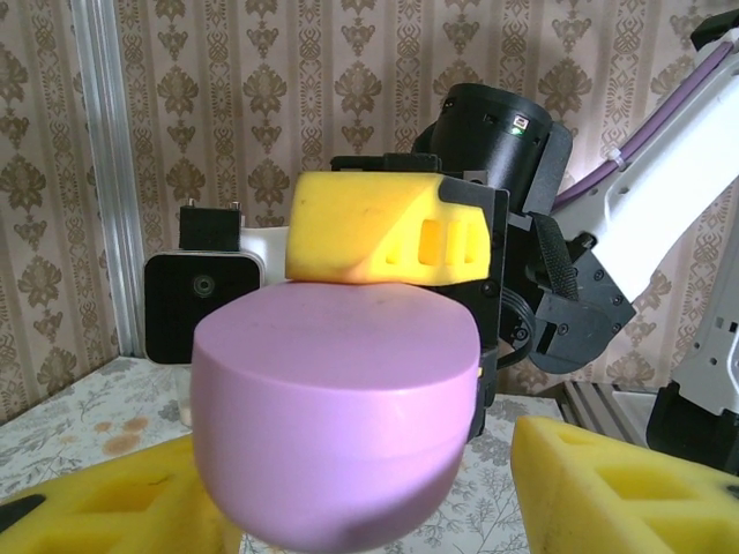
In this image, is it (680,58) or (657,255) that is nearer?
(657,255)

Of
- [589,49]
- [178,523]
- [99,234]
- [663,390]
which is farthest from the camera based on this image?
[99,234]

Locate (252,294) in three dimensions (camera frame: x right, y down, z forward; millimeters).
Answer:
(-20, 3, 73)

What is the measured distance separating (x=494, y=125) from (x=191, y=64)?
24.48 inches

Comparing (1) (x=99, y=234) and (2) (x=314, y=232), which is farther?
(1) (x=99, y=234)

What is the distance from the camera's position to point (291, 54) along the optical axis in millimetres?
646

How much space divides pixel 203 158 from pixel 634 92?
0.625 metres

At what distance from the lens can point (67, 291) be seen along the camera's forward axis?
0.668m

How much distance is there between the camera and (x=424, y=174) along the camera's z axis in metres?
0.100

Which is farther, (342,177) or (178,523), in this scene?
(342,177)

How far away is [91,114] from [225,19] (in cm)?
25.4

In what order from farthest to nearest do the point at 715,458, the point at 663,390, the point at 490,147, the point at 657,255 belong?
the point at 663,390
the point at 715,458
the point at 657,255
the point at 490,147

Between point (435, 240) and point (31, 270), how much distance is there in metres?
0.699

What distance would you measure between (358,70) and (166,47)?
29.8cm

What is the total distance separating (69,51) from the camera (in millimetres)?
646

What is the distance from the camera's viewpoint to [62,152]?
644 mm

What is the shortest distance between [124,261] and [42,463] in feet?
1.153

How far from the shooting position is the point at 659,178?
0.250 meters

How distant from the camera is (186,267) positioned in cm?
16.1

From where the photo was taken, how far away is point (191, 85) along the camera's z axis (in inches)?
26.80

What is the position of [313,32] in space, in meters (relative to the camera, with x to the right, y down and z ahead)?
(-0.085, -0.347, 0.633)

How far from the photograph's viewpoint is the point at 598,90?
592 millimetres

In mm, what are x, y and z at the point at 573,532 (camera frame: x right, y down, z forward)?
(30, 38, 66)
